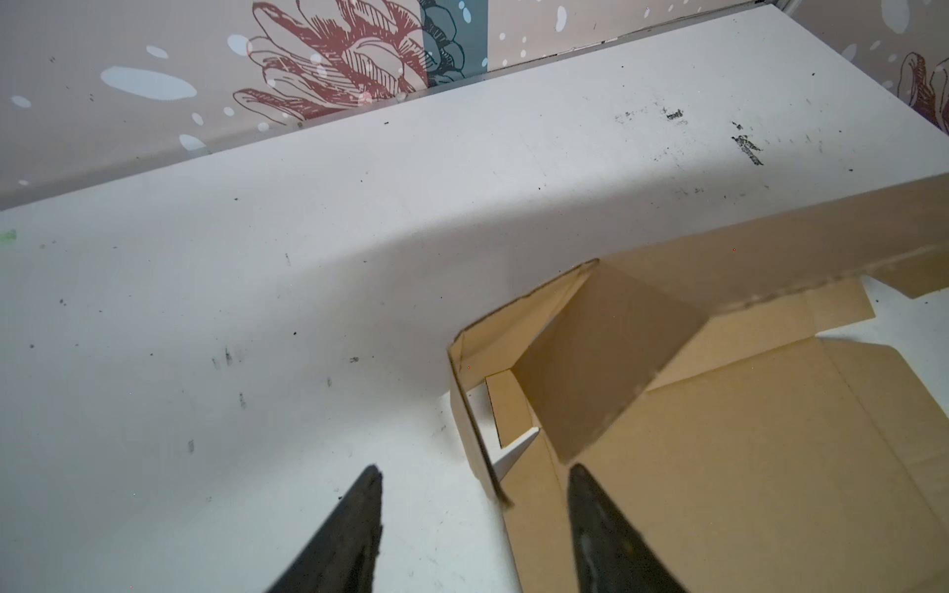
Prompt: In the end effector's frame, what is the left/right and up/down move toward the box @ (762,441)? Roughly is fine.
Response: Right 23 centimetres; down 13 centimetres.

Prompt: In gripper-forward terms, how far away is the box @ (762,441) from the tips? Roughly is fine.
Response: 12 centimetres.

